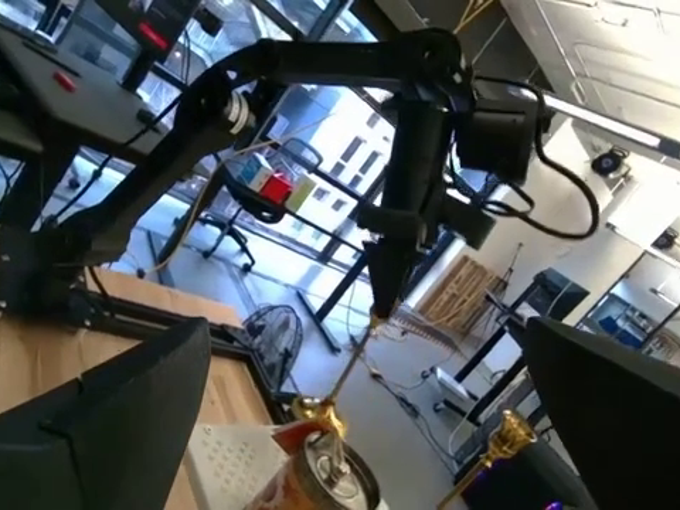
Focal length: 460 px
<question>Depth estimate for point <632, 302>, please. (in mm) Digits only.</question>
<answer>5041</answer>
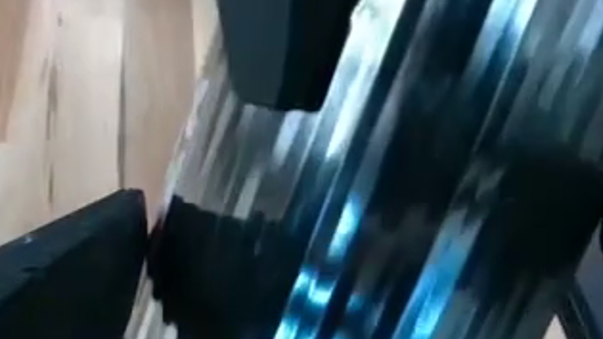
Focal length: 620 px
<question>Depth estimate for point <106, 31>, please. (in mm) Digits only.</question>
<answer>387</answer>
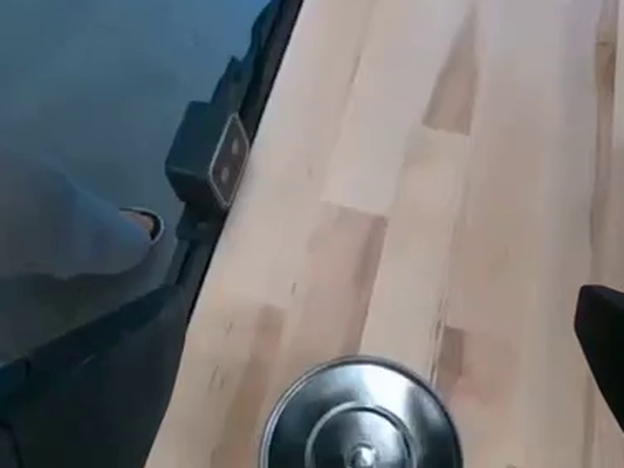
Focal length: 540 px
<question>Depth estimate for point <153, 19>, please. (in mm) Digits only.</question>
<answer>1312</answer>
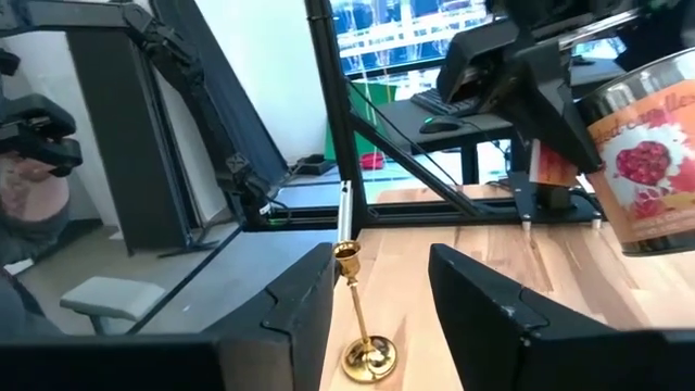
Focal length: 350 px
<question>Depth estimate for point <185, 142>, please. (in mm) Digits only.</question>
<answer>2649</answer>
